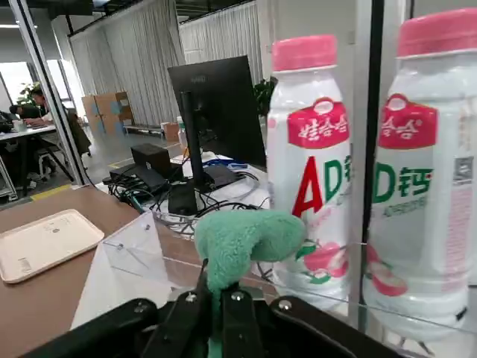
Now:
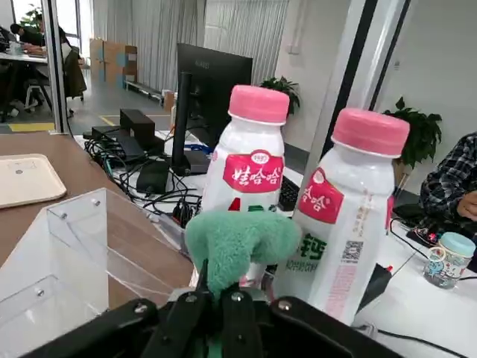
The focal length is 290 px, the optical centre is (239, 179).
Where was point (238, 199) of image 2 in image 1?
[312, 158]
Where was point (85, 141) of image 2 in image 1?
[107, 186]
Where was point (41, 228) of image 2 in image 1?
[102, 265]
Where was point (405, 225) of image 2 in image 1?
hidden
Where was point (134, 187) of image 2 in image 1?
[167, 214]
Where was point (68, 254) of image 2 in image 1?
[134, 286]
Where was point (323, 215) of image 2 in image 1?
[417, 141]
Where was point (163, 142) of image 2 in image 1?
[180, 166]
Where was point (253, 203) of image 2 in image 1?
[328, 158]
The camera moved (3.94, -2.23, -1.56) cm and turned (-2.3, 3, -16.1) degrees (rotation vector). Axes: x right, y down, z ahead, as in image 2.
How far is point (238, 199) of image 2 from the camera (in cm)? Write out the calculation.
Match in image 1: (312, 158)
Lens distortion: small
Corrected for the turn = (312, 158) rotated by (2.3, -3, 16.1) degrees = (301, 166)
Parallax in x = 301 - 238 = 63 px
Pixels from centre = 301 - 239 = 62 px
Depth = (focal length × move right - pixels from centre × move ahead) / parallax = (290 × 3.94 - 62 × (-1.56)) / 63 = (1142.6 - (-96.72)) / 63 = 1239.32 / 63 = 19.7 cm
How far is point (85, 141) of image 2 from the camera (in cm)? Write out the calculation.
Match in image 1: (107, 186)
Lens distortion: small
Corrected for the turn = (107, 186) rotated by (2.3, -3, 16.1) degrees = (93, 134)
Parallax in x = 93 - 85 = 8 px, too small to triangulate
Estimated depth ≈ 113.0 cm
